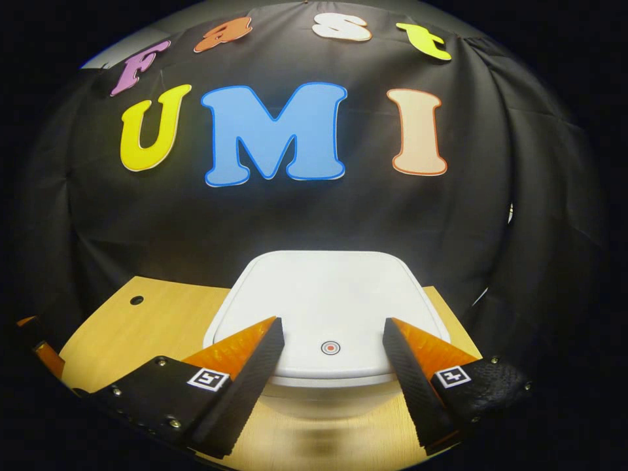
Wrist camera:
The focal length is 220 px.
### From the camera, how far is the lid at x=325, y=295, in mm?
212 mm or so.

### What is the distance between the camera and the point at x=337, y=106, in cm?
Roughly 39.9 cm from the viewpoint.

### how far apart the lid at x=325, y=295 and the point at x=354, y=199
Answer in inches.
About 13.2 in apart.

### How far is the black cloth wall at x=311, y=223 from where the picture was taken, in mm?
It's 511 mm away.

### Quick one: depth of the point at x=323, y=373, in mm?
About 119 mm.

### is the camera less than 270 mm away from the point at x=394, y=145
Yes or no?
no

